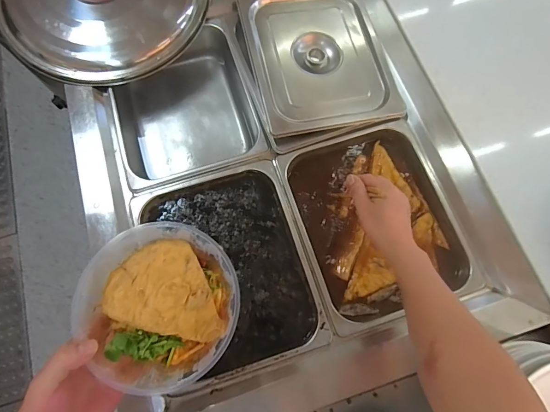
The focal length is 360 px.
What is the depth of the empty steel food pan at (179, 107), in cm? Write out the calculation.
Endpoints: (123, 163), (258, 118)
Real size: about 28.7 cm
Apparent size = sqrt((258 - 123)^2 + (163 - 118)^2) = 142 px
Distance from the camera = focal length * real size / apparent size = 360 * 28.7 / 142 = 72.8 cm
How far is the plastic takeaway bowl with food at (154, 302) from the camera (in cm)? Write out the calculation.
Endpoints: (155, 222), (155, 395)
Real size: about 18.5 cm
Apparent size = 395 - 222 = 173 px
Distance from the camera = focal length * real size / apparent size = 360 * 18.5 / 173 = 38.5 cm
